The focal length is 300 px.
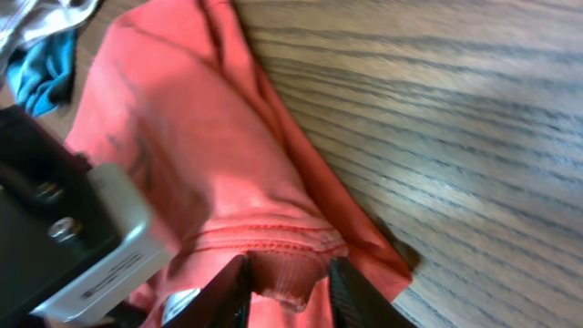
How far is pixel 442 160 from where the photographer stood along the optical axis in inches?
5.11

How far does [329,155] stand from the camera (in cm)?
15.9

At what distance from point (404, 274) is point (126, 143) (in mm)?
166

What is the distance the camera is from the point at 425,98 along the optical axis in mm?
133

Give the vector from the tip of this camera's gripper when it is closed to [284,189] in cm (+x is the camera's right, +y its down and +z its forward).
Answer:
(-0.2, -2.4, 2.3)

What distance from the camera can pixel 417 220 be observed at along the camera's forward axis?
0.14m

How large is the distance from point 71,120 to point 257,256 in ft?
1.11

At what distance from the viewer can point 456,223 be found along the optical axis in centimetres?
12.7

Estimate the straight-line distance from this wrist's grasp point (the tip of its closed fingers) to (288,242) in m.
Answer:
0.01

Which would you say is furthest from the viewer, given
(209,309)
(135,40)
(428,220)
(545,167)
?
(135,40)

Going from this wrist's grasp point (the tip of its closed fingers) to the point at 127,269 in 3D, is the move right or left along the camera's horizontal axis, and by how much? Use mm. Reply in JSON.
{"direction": "left", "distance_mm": 55}

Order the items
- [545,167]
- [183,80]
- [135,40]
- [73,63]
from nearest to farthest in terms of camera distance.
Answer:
[545,167] < [183,80] < [135,40] < [73,63]

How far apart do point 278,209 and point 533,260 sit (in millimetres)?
101

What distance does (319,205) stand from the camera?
155 mm

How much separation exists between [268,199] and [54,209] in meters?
0.07

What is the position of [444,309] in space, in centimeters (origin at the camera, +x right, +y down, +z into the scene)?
(6.9, 6.5, 13.0)

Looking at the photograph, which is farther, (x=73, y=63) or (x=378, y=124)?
(x=73, y=63)

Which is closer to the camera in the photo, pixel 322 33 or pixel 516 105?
pixel 516 105

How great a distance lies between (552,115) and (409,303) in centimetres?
9.8

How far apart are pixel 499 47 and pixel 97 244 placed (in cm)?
16.2

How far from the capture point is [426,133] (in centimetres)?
13.3

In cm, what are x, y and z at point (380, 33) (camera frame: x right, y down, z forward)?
(4.5, -6.3, 14.4)

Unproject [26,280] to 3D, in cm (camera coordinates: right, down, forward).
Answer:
(-7.2, 3.2, 8.0)

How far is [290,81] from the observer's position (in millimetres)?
172

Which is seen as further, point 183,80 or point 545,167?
point 183,80

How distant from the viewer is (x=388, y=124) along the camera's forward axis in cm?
14.2

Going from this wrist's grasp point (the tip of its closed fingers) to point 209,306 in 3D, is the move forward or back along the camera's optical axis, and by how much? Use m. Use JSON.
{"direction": "back", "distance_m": 0.033}
